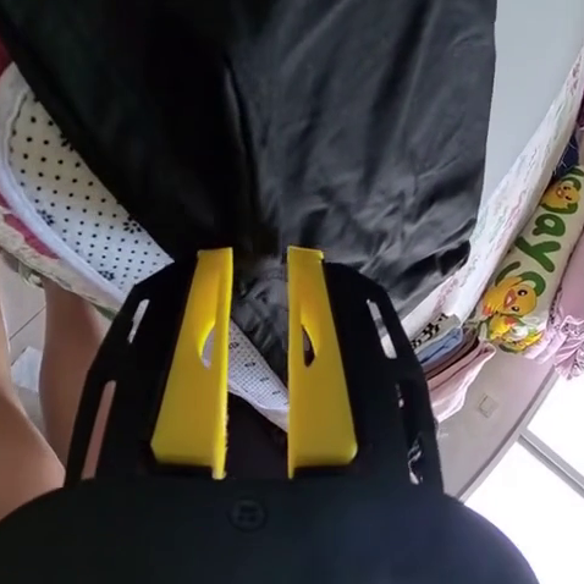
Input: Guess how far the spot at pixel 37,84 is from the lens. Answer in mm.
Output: Roughly 77mm.
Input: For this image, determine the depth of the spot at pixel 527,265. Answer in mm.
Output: 1283mm, roughly.
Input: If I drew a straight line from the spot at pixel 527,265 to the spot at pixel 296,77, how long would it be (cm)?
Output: ~151.7cm
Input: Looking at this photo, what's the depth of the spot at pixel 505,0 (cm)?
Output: Its depth is about 25.2cm.
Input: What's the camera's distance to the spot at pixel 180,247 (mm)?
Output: The spot at pixel 180,247 sits about 167mm away.
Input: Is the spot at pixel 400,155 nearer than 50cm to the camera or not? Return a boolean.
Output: True
